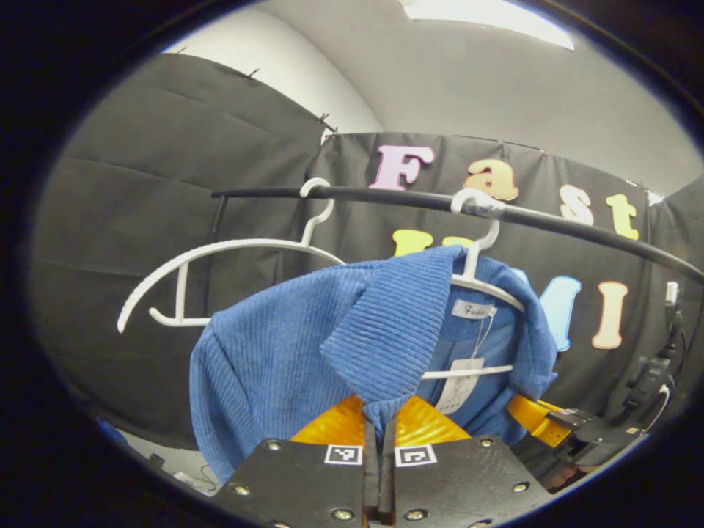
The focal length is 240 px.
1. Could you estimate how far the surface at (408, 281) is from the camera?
0.136 m.
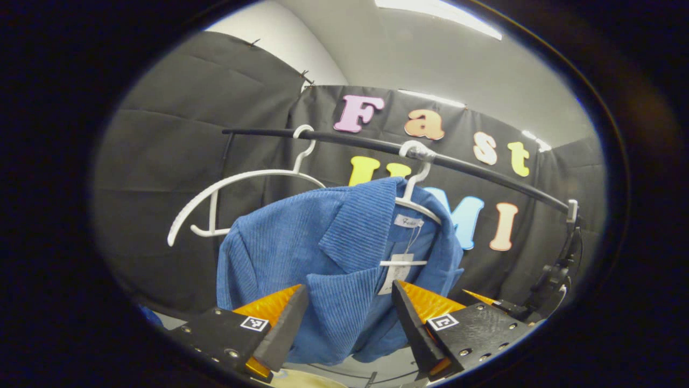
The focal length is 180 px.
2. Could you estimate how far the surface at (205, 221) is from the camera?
0.657 m.
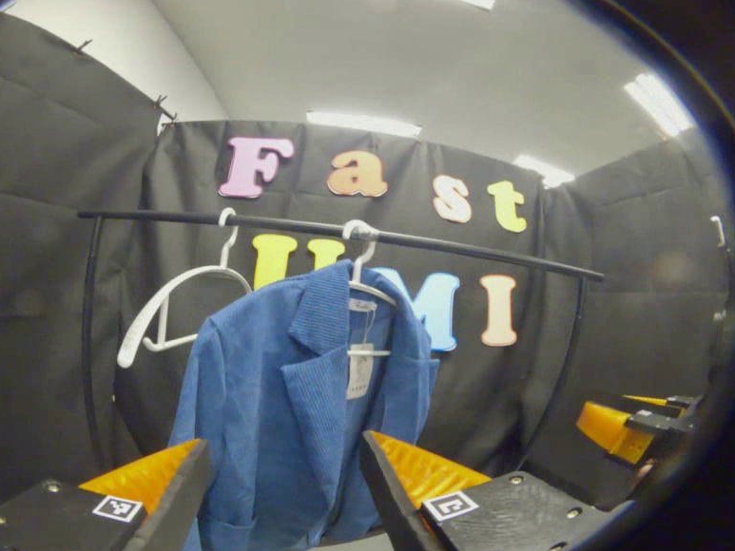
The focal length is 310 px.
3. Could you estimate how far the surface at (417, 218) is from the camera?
1.194 m.
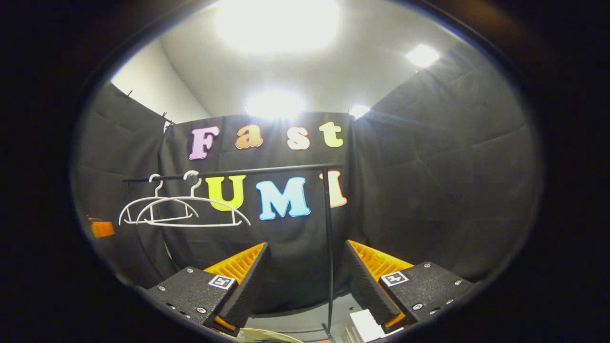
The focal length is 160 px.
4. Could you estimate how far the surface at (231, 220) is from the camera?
0.968 m.
